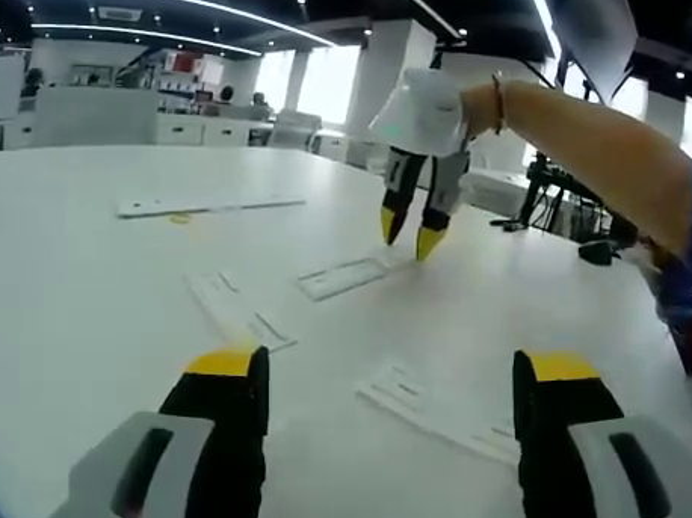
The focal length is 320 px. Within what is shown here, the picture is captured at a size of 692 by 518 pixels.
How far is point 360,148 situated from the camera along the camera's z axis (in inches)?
141.64

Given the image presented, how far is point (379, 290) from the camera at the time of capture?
31.6 cm

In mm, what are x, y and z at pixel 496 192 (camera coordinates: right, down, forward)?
(1237, -541, 2396)

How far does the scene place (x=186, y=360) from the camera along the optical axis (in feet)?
0.568

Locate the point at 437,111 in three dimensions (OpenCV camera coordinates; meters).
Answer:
(0.073, -0.122, 0.236)

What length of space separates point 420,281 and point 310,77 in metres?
6.163

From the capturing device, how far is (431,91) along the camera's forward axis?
0.231m

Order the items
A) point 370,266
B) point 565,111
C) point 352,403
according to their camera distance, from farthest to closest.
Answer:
point 370,266 → point 565,111 → point 352,403

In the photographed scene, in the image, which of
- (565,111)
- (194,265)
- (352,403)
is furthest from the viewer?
(194,265)

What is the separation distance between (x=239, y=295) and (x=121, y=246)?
16.1 centimetres

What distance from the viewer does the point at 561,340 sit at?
0.840 feet

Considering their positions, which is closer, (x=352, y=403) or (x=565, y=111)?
(x=352, y=403)

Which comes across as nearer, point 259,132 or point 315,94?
point 259,132

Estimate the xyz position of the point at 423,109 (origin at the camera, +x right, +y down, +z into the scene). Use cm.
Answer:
(6.2, -12.3, 23.7)

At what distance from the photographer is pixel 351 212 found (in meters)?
0.610

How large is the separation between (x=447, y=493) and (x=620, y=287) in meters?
0.570

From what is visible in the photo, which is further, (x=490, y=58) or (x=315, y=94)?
(x=315, y=94)

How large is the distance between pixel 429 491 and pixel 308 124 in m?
2.992

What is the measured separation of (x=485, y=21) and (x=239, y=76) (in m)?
4.730

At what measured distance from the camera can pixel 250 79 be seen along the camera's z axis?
5.507 m

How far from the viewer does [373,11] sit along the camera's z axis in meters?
3.484

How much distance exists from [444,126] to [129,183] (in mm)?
580

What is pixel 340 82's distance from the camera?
5.091 meters
